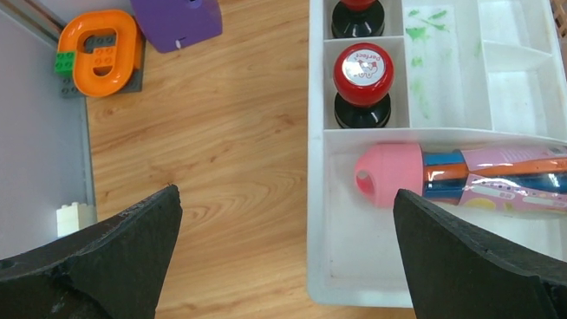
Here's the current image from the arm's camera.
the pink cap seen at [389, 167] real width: 0.044 m
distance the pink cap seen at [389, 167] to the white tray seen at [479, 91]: 0.093 m
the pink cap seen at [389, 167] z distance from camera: 0.231 m
